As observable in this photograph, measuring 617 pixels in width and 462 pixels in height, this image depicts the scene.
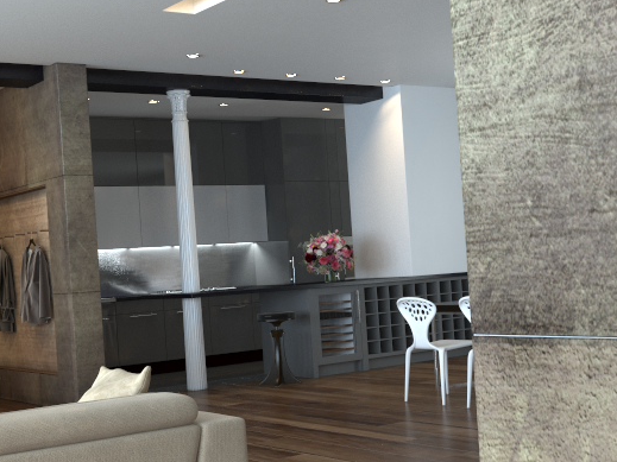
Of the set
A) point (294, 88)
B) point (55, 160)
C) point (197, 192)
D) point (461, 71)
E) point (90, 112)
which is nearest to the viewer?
point (461, 71)

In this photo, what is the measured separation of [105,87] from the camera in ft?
32.1

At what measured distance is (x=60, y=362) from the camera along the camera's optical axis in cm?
924

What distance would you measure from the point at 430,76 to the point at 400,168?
1.05 metres

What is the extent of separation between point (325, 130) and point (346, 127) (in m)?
1.48

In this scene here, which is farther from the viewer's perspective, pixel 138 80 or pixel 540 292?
pixel 138 80

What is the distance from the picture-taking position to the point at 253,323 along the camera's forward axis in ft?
41.7

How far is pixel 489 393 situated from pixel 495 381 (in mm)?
26

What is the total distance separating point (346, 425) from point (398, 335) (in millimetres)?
4043

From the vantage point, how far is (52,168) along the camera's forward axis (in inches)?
362

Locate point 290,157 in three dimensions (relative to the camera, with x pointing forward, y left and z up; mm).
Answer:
(13208, 222, 919)

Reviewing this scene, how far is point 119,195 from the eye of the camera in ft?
40.2

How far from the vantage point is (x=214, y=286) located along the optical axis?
1294 centimetres

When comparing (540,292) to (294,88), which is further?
(294,88)

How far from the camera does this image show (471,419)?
717cm

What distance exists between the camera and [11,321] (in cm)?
1034

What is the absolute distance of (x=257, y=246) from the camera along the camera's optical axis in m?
13.7

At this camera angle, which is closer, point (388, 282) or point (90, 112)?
point (388, 282)

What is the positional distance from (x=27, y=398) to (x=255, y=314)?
3.53 metres

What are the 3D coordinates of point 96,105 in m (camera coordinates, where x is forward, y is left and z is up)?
(11.40, 2.27, 1.35)

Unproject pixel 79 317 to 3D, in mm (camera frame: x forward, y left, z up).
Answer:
(9010, 1959, -743)

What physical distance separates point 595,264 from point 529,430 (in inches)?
11.6

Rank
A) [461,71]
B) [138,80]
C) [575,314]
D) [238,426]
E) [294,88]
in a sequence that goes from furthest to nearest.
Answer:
[294,88] → [138,80] → [238,426] → [461,71] → [575,314]
